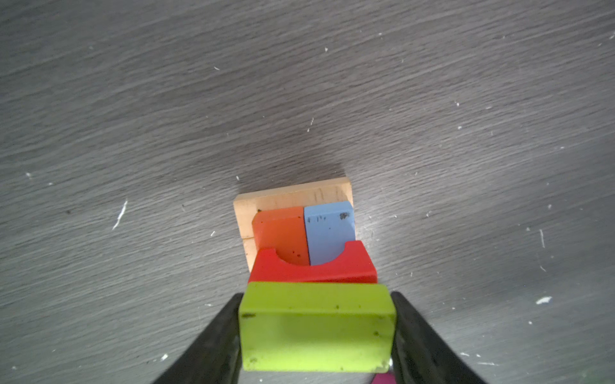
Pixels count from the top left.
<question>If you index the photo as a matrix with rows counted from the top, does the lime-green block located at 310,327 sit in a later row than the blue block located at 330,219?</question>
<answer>yes</answer>
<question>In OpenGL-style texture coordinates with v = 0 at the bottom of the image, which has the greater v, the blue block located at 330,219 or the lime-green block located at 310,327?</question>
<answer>the blue block</answer>
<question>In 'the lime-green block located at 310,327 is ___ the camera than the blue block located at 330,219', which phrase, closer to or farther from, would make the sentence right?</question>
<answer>closer to</answer>
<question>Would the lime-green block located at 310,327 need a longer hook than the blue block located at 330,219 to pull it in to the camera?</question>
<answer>no</answer>
